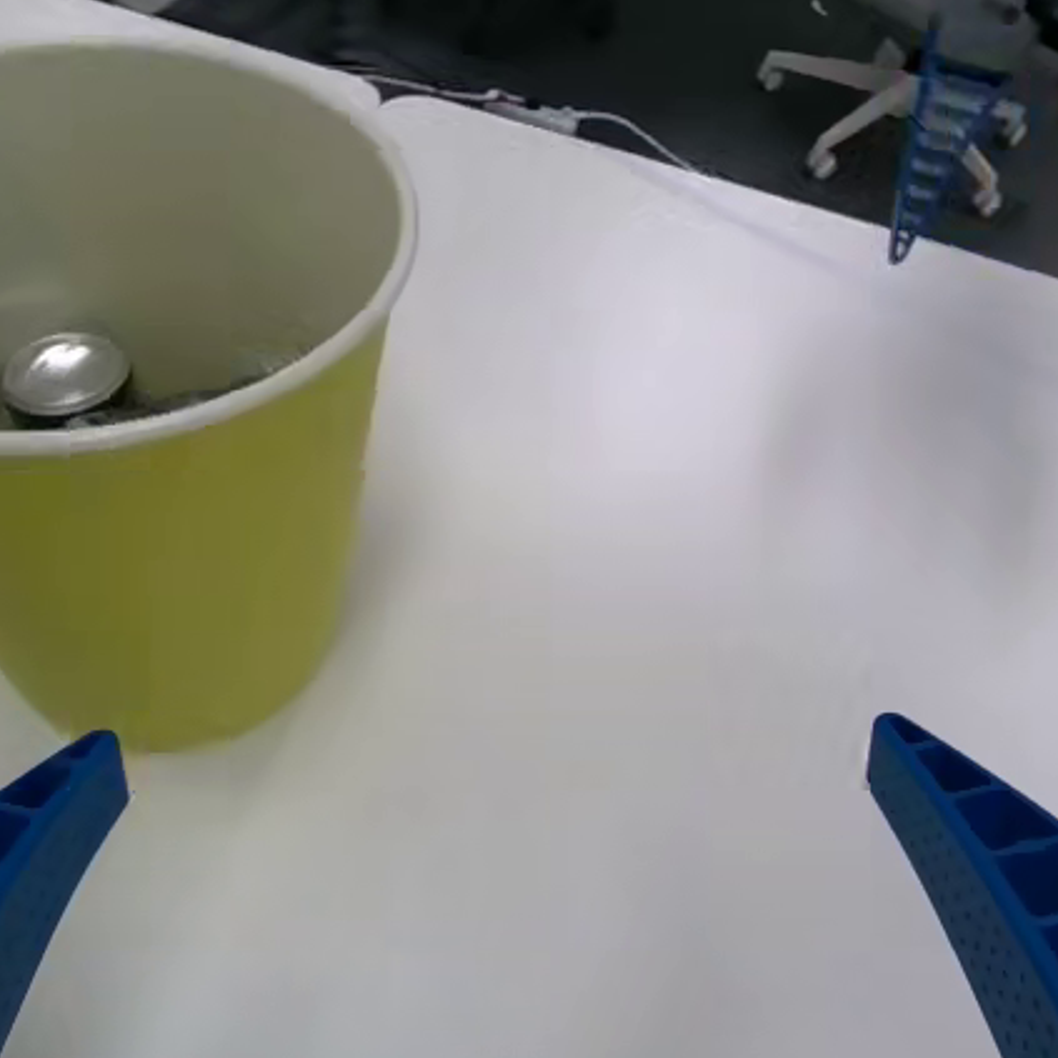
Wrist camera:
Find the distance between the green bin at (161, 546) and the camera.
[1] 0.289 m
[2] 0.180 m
[1]
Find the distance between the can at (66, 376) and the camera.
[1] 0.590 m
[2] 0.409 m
[2]
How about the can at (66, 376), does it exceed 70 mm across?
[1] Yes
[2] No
[2]
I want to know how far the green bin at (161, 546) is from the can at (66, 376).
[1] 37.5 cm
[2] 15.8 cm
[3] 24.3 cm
[2]
